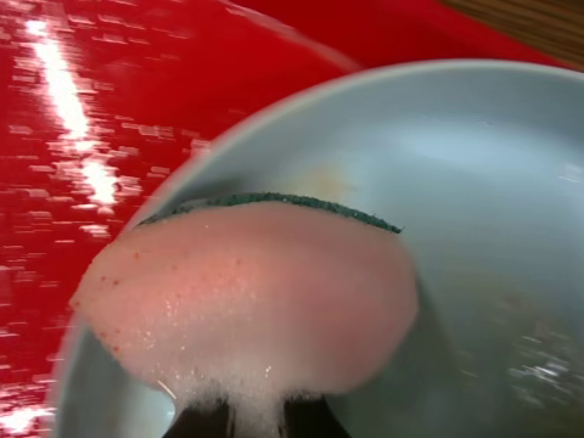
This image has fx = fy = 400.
| the surface at 118,57 depth (m) | 0.10 |
| depth reading for the surface at 528,239 (m) | 0.11 |
| Euclidean the surface at 24,208–the surface at 118,57 (m) | 0.05 |
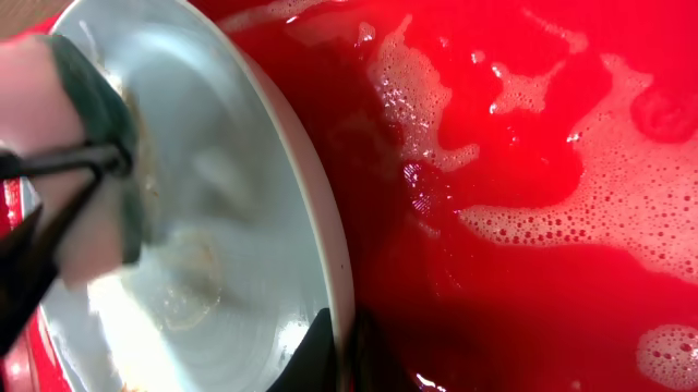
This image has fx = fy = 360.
| the surface at 248,350 depth (m) | 0.11 |
| depth reading for the surface at 16,247 (m) | 0.10 |
| Euclidean the surface at 267,19–the surface at 248,350 (m) | 0.10 |
